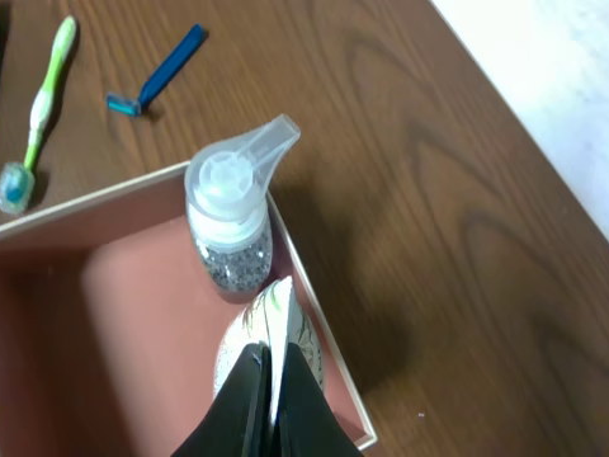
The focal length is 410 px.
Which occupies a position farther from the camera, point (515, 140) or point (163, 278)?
point (515, 140)

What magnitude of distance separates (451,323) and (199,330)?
0.204 meters

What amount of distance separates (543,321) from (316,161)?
235 millimetres

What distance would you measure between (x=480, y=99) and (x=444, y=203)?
11.9 centimetres

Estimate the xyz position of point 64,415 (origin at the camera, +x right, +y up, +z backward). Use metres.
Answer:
(-0.172, -0.134, -0.279)

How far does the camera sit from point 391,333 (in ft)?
1.111

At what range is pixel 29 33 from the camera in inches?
13.77

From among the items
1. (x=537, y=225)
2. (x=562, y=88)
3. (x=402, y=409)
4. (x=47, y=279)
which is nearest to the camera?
(x=47, y=279)

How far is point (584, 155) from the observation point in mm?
373

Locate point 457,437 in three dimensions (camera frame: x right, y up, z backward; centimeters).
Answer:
(11.7, -16.1, -32.7)

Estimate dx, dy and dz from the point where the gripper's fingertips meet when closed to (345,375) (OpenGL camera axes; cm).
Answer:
(3.2, -4.9, -14.2)

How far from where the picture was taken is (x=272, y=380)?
75 millimetres

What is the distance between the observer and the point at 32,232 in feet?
0.771

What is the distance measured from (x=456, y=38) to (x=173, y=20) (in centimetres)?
28.2

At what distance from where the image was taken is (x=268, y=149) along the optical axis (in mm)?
178

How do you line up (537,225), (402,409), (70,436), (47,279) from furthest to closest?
(537,225) > (402,409) > (47,279) > (70,436)

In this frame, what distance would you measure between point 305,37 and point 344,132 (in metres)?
0.106

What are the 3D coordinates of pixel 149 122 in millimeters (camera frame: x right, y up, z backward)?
(-136, 93, -348)

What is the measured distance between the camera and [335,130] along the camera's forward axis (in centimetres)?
37.8

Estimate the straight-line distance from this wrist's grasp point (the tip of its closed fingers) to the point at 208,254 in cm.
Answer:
13.9

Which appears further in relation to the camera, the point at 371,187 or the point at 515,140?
the point at 515,140

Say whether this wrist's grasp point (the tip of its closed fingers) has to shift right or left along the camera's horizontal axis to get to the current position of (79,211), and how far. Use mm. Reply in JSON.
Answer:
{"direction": "left", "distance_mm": 127}

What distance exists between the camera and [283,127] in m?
0.184

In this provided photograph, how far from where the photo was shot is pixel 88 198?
235 millimetres

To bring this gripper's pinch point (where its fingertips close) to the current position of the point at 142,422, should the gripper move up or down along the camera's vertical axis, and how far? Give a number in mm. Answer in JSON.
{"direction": "down", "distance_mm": 106}

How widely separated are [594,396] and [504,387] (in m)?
0.077

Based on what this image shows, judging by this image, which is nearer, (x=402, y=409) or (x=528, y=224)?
(x=402, y=409)
